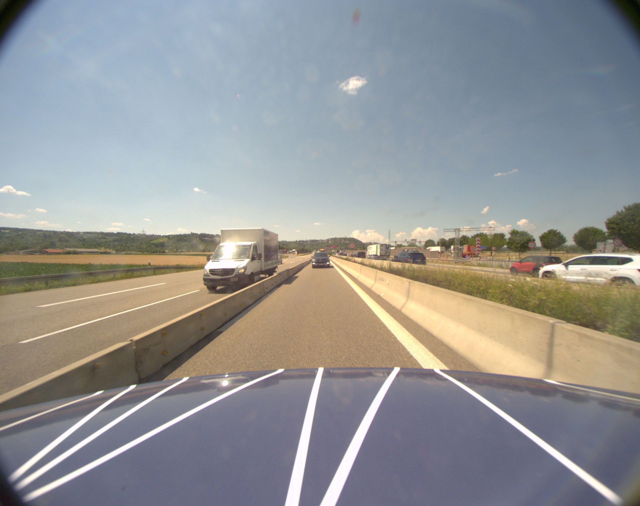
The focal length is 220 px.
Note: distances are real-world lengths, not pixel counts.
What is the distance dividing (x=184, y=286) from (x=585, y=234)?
10227 cm

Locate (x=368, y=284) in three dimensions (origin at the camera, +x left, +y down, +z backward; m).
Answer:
(-2.09, 1.32, -10.05)

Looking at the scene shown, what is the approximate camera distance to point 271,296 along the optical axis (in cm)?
920

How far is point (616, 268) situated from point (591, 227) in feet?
298

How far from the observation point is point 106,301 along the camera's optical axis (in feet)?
29.3

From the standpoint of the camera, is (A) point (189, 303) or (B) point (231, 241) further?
(B) point (231, 241)

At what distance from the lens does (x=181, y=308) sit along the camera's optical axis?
746 cm

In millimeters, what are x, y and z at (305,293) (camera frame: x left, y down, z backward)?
(666, 1604, -9556)

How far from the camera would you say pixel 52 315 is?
6916mm

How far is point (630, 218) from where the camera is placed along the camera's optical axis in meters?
38.7

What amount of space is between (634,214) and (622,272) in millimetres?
52928

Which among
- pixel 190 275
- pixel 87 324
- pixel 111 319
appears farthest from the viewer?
pixel 190 275

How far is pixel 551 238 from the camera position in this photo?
3078 inches

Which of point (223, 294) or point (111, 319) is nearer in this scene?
point (111, 319)

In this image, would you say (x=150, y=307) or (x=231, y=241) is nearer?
(x=150, y=307)

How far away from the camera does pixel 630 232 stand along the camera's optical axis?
38450mm

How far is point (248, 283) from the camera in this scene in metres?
9.92

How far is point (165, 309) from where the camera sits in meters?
7.38

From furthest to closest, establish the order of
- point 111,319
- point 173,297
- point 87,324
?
point 173,297
point 111,319
point 87,324

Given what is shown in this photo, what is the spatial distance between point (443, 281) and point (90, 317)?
10319 millimetres

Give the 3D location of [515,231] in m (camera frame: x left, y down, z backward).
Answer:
(-46.92, -5.83, -54.39)

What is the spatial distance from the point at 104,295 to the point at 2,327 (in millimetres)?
5037

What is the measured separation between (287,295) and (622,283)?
12499 millimetres
